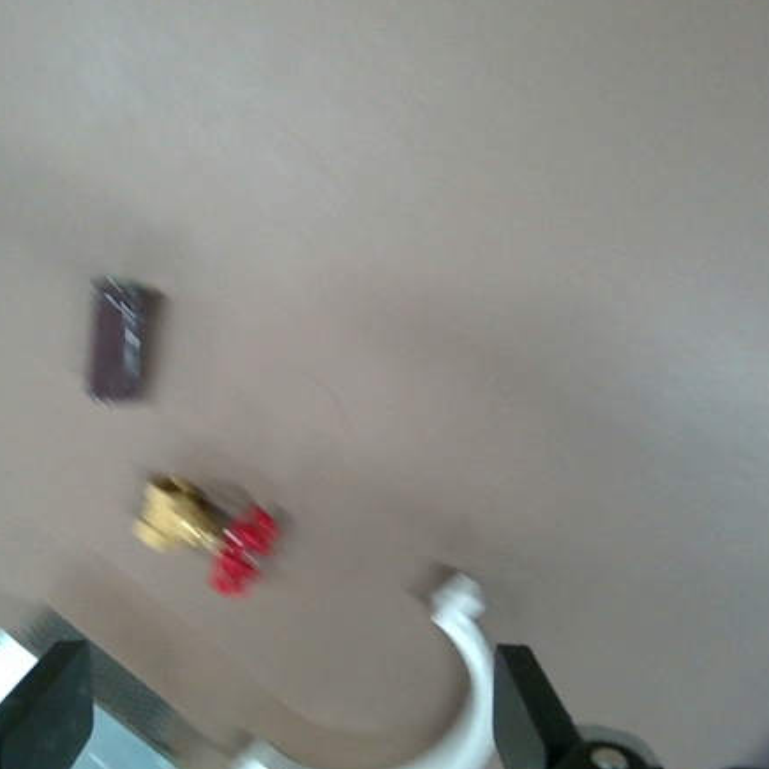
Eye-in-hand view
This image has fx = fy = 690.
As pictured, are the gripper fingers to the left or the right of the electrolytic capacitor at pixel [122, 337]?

Right.

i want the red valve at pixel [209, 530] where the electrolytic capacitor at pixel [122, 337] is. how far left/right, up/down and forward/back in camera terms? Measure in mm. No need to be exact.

Left 40 millimetres; up 103 millimetres; back 25 millimetres.

